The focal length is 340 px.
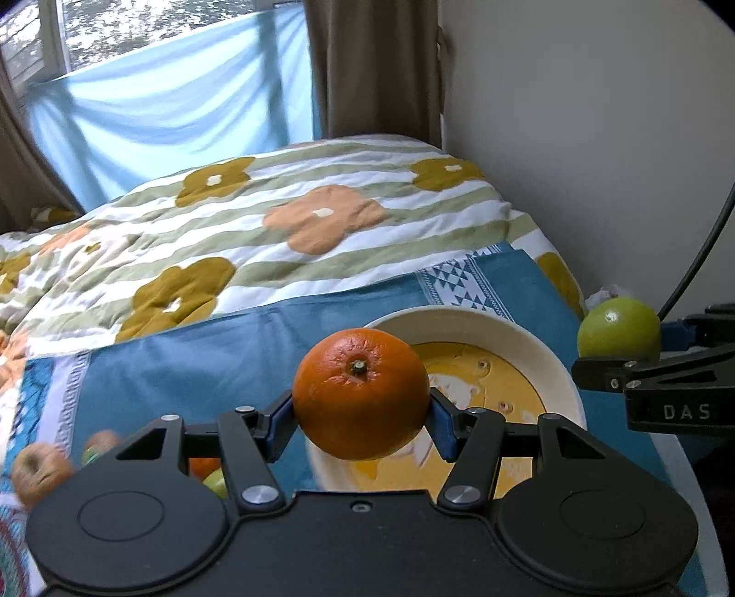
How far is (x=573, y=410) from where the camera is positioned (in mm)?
213

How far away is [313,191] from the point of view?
869 millimetres

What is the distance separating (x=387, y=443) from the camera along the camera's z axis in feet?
0.385

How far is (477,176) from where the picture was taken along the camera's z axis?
2.900 feet

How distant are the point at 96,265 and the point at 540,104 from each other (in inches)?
51.75

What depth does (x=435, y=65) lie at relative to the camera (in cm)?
104.0

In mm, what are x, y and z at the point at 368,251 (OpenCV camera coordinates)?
(13, -139, 708)

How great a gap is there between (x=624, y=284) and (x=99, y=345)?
1.222 meters

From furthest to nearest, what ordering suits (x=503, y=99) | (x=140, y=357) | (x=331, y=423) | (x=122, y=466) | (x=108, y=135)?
(x=108, y=135)
(x=503, y=99)
(x=140, y=357)
(x=331, y=423)
(x=122, y=466)

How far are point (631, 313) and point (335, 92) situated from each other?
4.347 feet

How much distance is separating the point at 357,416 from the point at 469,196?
2.615ft

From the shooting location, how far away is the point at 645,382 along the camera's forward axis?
10.5 centimetres

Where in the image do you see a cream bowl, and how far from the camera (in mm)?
[542,349], 248 mm

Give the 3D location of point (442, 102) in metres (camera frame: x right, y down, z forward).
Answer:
(0.324, -0.872, 1.163)

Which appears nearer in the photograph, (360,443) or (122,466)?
(122,466)

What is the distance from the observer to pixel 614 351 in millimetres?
146

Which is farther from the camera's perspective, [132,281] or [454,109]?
[454,109]

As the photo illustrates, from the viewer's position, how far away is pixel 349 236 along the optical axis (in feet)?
2.439

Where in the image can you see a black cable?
(703, 252)
